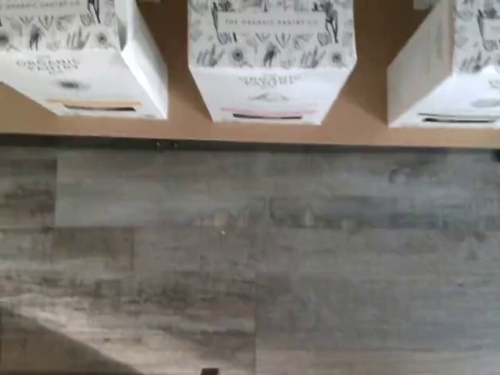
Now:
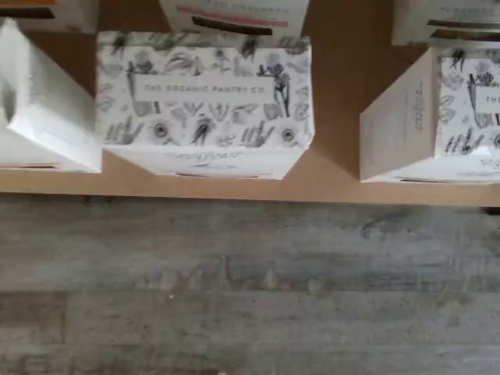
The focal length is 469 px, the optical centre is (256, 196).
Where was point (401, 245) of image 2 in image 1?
[424, 189]
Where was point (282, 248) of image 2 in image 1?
[318, 192]
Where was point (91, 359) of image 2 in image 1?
[155, 284]
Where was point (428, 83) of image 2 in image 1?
[446, 18]
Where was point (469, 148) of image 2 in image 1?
[480, 67]
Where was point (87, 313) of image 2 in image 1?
[151, 245]
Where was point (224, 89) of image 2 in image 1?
[286, 22]
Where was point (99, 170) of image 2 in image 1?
[166, 117]
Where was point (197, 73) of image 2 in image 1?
[265, 9]
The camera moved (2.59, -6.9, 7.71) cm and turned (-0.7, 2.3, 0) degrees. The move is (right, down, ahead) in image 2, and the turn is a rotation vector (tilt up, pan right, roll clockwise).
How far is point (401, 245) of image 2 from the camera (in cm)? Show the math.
Match in image 1: (424, 189)
Lens distortion: small
Without the rotation = (424, 189) rotated by (0.7, -2.3, 0) degrees = (403, 183)
Shift in y = 183 - 245 = -62 px
Pixels from centre = 183 - 196 = -13 px
Depth = (focal length * move down - pixels from centre * move ahead) / shift = (469 * (-6.9) - (-13) * 7.71) / (-62) = (-3236.1 - (-100.23)) / (-62) = -3135.87 / (-62) = 50.6 cm
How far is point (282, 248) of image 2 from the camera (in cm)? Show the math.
Match in image 1: (318, 192)
Lens distortion: small
Without the rotation = (318, 192) rotated by (0.7, -2.3, 0) degrees = (299, 186)
Shift in y = 186 - 248 = -62 px
Pixels from centre = 186 - 196 = -10 px
Depth = (focal length * move down - pixels from centre * move ahead) / shift = (469 * (-6.9) - (-10) * 7.71) / (-62) = (-3236.1 - (-77.1)) / (-62) = -3159 / (-62) = 51.0 cm
